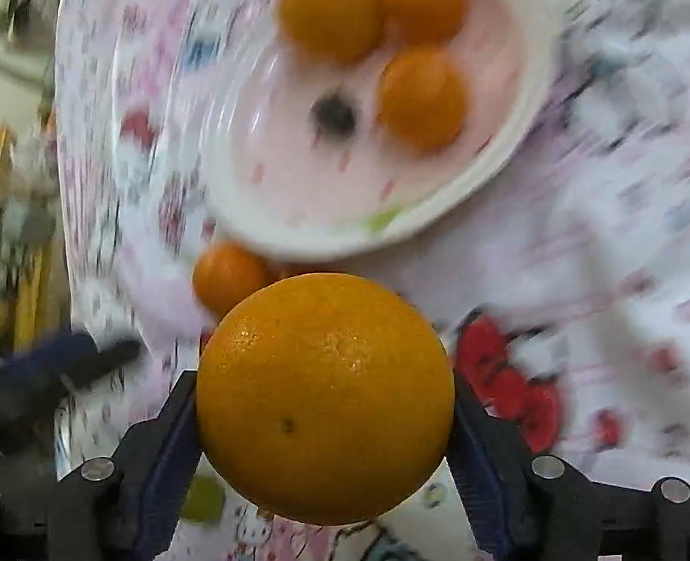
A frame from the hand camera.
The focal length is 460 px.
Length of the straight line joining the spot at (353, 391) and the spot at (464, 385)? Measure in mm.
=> About 32 millimetres, straight-line.
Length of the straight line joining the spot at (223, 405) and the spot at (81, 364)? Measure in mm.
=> About 93 millimetres, straight-line.
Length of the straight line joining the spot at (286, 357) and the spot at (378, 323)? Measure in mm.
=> About 20 millimetres, straight-line.
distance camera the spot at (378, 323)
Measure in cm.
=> I'd say 9.6 centimetres.
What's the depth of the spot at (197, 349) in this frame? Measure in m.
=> Somewhere near 0.252 metres.
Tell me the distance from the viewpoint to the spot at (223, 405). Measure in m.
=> It's roughly 0.093 metres from the lens.
